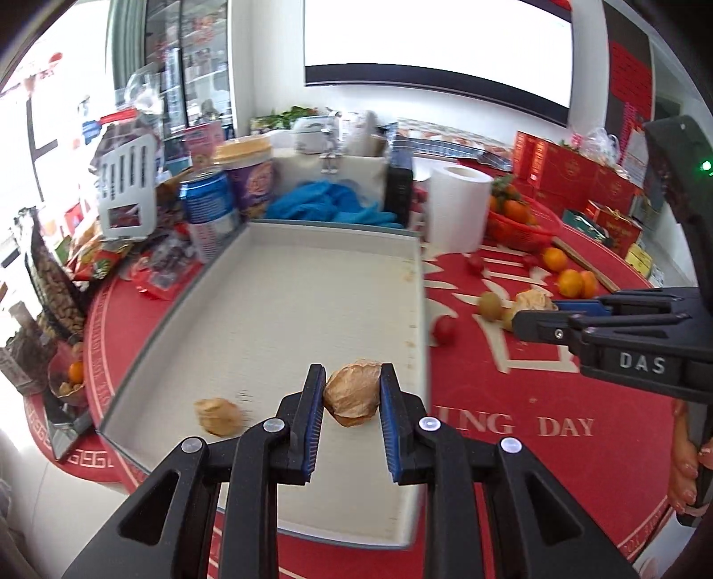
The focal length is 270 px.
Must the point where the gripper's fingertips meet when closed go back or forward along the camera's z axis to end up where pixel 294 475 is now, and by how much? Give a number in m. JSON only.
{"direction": "back", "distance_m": 0.067}

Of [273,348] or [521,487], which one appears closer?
[521,487]

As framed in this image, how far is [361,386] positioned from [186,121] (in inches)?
93.98

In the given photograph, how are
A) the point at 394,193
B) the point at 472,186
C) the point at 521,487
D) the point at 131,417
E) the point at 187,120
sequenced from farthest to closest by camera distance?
the point at 187,120 → the point at 394,193 → the point at 472,186 → the point at 131,417 → the point at 521,487

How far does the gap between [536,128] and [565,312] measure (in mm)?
2132

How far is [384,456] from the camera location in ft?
0.500

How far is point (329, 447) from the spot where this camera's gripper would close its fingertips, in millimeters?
63

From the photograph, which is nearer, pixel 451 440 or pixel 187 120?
pixel 451 440

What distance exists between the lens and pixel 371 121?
0.969 feet

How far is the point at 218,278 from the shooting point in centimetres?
26.9

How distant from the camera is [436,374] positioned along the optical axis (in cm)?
20.0

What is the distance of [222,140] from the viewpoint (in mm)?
293

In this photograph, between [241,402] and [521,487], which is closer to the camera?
[521,487]

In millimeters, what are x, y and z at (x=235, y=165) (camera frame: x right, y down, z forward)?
(-133, -161, 271)

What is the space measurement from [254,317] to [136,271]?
0.637 feet

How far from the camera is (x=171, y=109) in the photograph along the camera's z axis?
148.3 centimetres

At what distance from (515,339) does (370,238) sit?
7.41 inches

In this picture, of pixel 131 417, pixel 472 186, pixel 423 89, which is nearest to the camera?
pixel 131 417

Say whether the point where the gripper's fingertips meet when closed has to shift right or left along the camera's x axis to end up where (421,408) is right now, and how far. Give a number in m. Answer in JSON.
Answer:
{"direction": "right", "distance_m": 0.025}

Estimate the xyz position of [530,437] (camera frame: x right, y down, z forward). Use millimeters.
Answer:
(134, 99, 153)

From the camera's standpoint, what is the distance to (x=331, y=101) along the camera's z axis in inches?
60.80

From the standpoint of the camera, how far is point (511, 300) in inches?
10.35

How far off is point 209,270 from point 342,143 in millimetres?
224

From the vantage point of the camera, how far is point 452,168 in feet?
0.998

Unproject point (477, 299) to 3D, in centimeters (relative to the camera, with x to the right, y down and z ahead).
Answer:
(13.2, -0.5, 26.4)

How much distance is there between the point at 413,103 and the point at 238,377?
198.1cm

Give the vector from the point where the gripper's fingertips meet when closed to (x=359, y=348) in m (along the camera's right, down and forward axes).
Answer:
(0.008, 0.001, 0.086)
